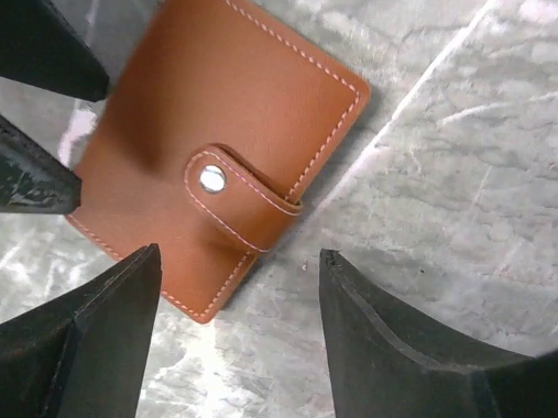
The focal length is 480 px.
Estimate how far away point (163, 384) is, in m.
0.20
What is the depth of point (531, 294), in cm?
14.3
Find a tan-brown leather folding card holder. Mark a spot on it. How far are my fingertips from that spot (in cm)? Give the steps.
Where the fingertips would meet: pixel (236, 258), depth ≈ 14.9 cm
Tan-brown leather folding card holder: pixel (234, 103), depth ≈ 15.6 cm
Ahead = object depth - fingertip depth = 15.6 - 14.9 = 0.7 cm
Right of the fingertips ≈ -0.1 cm
Down from the fingertips ≈ -4.9 cm
Distance = √(ahead² + right² + down²) = √(0.7² + (-0.1)² + (-4.9)²) = 5.0 cm
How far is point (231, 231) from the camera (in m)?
0.16
